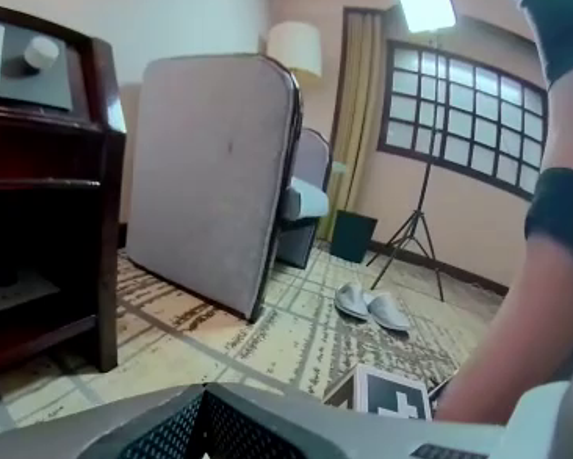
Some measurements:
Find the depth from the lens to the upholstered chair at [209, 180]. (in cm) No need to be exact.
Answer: 57 centimetres
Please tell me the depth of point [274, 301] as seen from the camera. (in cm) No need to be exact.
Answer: 74 centimetres
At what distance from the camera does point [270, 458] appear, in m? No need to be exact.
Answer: 0.06 metres
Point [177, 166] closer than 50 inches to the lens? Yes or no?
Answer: yes
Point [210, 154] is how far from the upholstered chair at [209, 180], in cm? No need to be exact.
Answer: 7 centimetres
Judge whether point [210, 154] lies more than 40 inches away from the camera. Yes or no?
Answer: no
